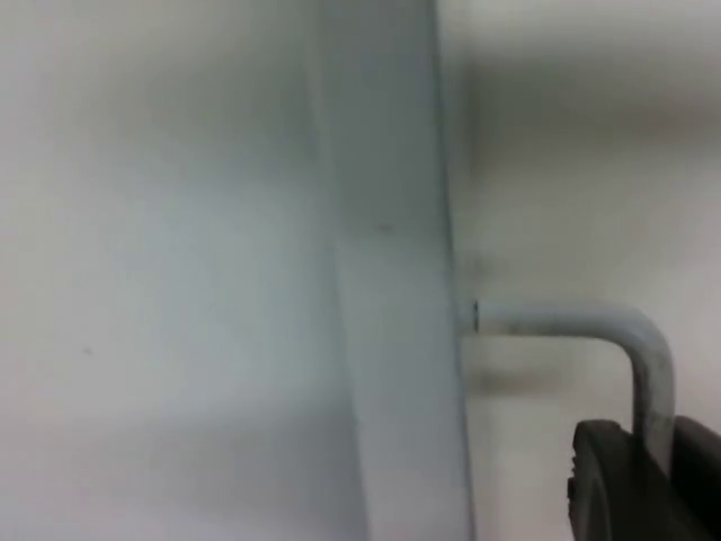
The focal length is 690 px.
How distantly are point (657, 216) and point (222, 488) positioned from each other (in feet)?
0.423

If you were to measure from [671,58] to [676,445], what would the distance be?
6.8 cm

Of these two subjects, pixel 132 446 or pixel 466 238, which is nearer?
pixel 466 238

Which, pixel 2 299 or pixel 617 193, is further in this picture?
pixel 2 299

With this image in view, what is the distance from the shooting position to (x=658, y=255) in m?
0.138

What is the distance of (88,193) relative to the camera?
6.57 inches

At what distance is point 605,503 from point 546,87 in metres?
0.078

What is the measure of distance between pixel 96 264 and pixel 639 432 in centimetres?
13.0

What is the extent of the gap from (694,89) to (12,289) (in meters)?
0.167

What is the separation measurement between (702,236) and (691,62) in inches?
1.29

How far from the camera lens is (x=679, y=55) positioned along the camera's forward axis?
12.5 cm

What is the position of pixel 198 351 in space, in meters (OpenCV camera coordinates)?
(-0.042, 0.017, 0.175)

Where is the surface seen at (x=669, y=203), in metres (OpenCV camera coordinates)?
(0.059, -0.015, 0.134)

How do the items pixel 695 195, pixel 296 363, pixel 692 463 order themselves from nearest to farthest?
pixel 692 463 < pixel 695 195 < pixel 296 363

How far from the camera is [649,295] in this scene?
0.141 meters

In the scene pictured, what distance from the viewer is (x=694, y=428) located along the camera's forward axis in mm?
113

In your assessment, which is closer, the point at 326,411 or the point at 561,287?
the point at 561,287

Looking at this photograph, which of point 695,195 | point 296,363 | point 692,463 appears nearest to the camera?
point 692,463

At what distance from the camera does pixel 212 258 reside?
164 mm

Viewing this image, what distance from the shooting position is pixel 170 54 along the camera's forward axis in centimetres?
15.0

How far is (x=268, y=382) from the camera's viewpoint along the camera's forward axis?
173mm

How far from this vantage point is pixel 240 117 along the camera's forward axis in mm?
150

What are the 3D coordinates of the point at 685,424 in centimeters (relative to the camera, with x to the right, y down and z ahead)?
(5.3, 2.3, 11.6)
